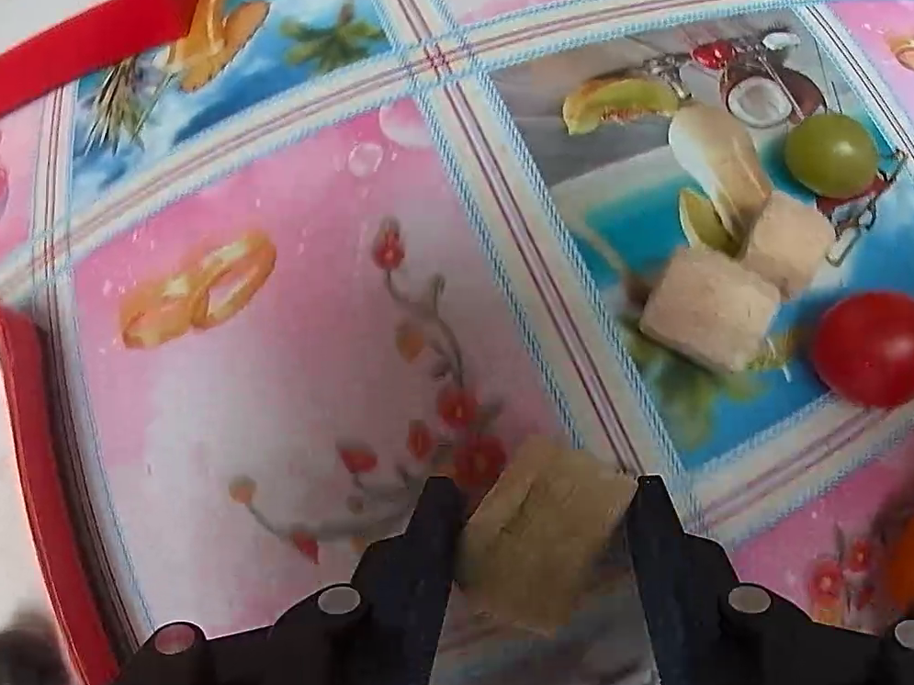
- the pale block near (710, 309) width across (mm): 26
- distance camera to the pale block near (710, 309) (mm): 118
